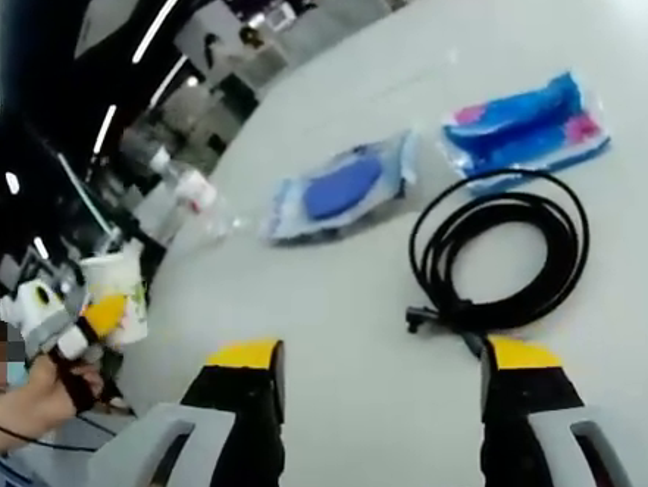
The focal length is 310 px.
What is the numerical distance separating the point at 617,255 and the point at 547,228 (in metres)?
0.052

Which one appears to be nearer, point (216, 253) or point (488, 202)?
point (488, 202)

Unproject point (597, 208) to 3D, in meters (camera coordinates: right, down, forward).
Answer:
(0.174, -0.016, 0.143)

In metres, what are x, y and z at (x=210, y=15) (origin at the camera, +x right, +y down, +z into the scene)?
(-1.595, -2.766, 2.995)

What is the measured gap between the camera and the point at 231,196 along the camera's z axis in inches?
24.54

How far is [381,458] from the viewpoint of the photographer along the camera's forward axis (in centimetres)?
16.1

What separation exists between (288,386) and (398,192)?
0.633ft

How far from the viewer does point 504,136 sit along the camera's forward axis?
0.208 m

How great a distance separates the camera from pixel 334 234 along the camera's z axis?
0.318m

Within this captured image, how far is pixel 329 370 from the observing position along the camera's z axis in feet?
0.751

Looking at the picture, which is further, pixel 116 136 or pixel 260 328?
pixel 116 136

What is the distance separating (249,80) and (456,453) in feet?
9.535

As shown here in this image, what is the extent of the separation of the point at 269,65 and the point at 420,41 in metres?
2.301

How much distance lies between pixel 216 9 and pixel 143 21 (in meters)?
1.102

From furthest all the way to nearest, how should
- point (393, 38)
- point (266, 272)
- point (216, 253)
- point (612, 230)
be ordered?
point (393, 38) → point (216, 253) → point (266, 272) → point (612, 230)

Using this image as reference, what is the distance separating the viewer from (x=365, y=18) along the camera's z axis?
906 millimetres

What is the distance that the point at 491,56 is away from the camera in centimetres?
30.7

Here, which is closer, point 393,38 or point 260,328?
point 260,328

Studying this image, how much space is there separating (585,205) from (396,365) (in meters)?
0.168

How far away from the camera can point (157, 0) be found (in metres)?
2.718

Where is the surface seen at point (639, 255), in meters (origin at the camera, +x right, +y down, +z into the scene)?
(0.177, 0.016, 0.109)

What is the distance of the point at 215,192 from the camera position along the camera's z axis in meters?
0.480

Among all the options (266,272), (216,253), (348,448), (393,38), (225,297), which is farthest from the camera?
(393,38)
